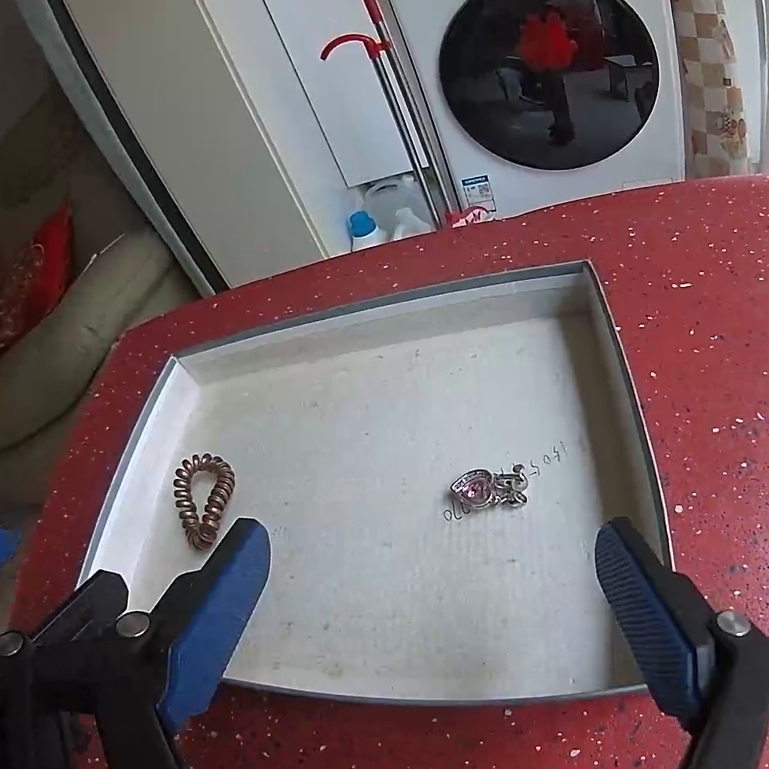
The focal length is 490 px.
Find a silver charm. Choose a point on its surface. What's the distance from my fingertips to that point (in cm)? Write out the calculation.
Where the fingertips would meet: at (434, 531), depth ≈ 12.9 cm
Silver charm: at (480, 491), depth ≈ 21.2 cm
Forward = object depth - fingertip depth = 21.2 - 12.9 = 8.3 cm
Right of the fingertips ≈ 2.1 cm
Down from the fingertips ≈ 0.5 cm
Straight-line distance = sqrt(forward^2 + right^2 + down^2) = sqrt(8.3^2 + 2.1^2 + 0.5^2) = 8.6 cm
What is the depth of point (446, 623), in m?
0.181
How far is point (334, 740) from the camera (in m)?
0.162
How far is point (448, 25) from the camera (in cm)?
79.7
